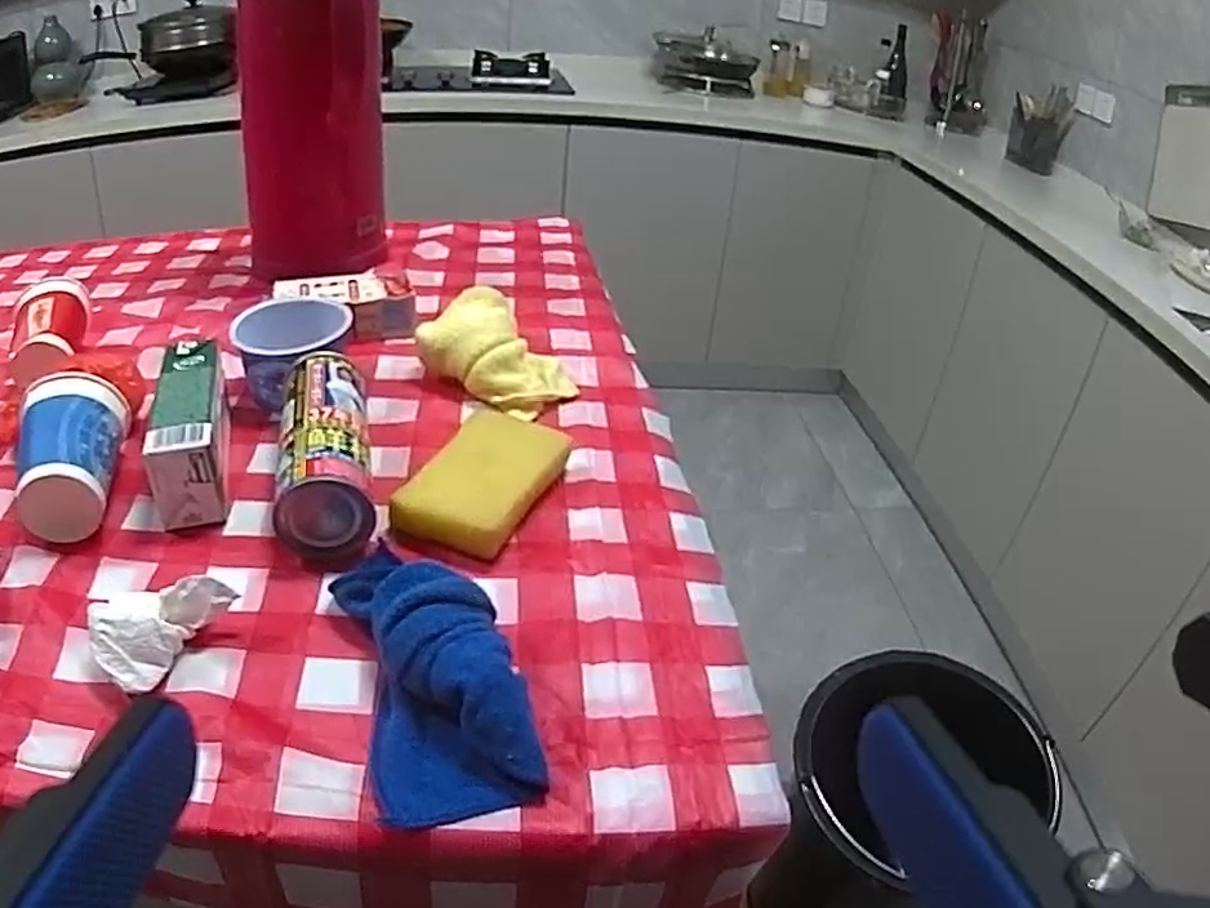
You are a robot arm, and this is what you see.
Question: Which object lies further away from the lens, the cloth seen at <452, 681> or the can seen at <323, 454>?
Answer: can

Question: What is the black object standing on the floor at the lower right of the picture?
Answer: A trash bin

Question: Is the can seen at <323, 454> more than 3 inches in width? (Y/N)
Answer: N

Question: Distance of the tissue seen at <151, 630> relative to the cloth seen at <452, 681> (inches)? Number only.
Answer: 5.6

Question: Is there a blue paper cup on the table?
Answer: Yes, there is.

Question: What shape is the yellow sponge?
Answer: A rectangular block

